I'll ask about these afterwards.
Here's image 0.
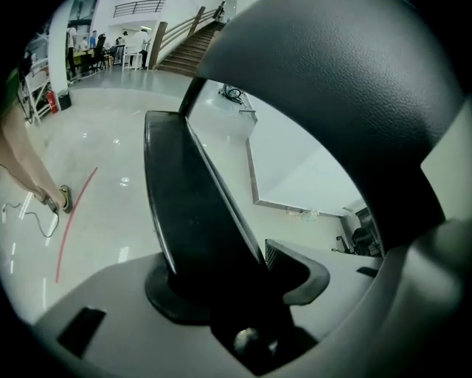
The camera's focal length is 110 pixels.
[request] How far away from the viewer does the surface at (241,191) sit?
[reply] Approx. 105.4 centimetres.
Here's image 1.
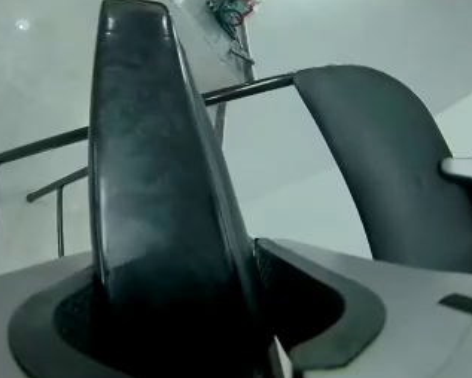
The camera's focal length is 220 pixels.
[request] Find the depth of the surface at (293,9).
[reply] Approx. 204.8 centimetres.
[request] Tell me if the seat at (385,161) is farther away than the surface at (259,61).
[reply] No.
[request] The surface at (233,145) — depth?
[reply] Approx. 135.9 centimetres.
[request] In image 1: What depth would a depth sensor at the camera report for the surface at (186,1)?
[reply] Approx. 137.5 centimetres.
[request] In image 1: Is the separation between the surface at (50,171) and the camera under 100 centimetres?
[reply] Yes.
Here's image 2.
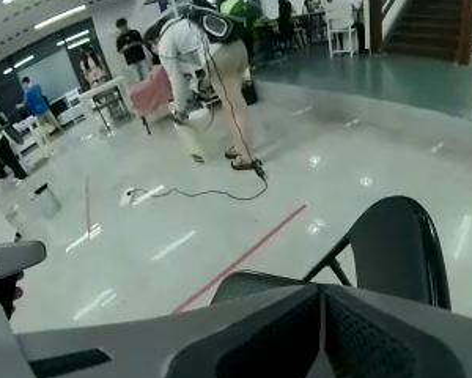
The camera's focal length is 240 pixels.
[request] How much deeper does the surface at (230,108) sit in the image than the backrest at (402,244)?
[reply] Approx. 134.7 centimetres.
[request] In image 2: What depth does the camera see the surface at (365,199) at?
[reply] Approx. 123.7 centimetres.
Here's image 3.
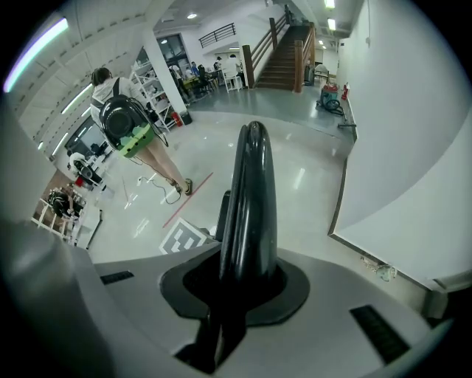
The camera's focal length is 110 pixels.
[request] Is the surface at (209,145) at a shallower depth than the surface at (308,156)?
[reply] No.
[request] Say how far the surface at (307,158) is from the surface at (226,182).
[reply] Approx. 106.2 centimetres.
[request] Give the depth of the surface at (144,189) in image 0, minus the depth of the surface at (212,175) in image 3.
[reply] -71.5 centimetres.
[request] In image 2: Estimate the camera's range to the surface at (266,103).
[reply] Approx. 298.7 centimetres.
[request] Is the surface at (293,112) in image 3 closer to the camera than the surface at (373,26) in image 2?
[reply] Yes.
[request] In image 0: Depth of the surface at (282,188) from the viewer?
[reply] Approx. 89.5 centimetres.
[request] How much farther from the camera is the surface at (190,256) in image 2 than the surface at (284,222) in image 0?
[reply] 31.8 centimetres.
